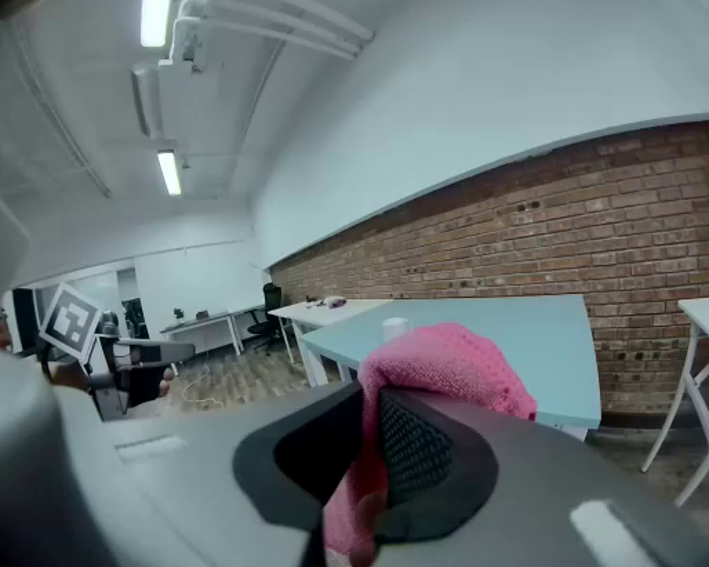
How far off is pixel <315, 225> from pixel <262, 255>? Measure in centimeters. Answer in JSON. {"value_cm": 248.7}
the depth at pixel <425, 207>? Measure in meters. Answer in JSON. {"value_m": 1.188}
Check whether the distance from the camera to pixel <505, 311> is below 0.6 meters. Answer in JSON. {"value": false}
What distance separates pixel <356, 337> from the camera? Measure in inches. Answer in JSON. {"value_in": 35.5}
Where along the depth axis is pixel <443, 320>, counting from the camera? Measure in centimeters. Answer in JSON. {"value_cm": 83.4}
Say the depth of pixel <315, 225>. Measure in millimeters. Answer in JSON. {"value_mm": 2076}
